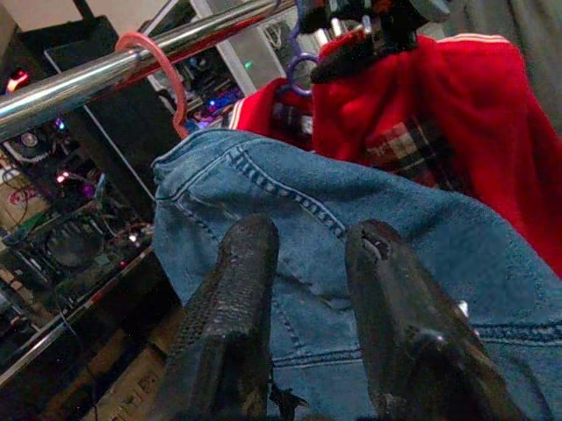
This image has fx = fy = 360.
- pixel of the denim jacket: 316,184
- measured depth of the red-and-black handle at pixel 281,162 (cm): not in this picture
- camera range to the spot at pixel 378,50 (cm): 31.3
